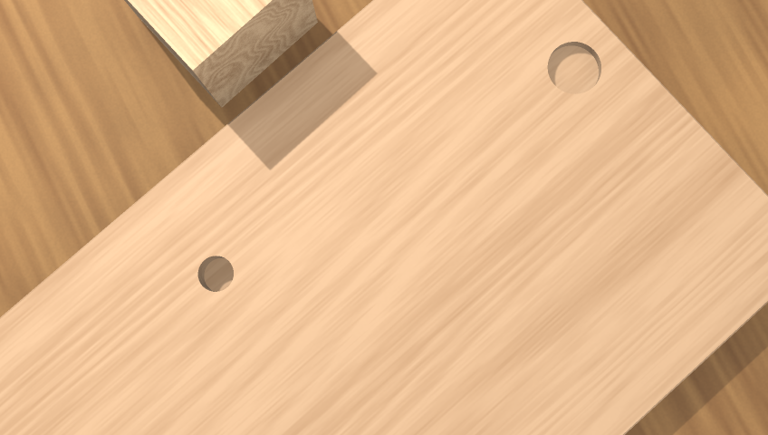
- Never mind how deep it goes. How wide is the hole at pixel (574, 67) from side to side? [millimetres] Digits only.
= 16
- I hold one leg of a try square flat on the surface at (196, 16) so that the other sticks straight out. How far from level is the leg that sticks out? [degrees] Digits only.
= 90
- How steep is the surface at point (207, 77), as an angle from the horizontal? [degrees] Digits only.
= 90
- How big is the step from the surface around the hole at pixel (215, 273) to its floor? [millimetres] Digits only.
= 8
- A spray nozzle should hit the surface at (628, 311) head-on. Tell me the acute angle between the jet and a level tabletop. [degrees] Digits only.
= 90
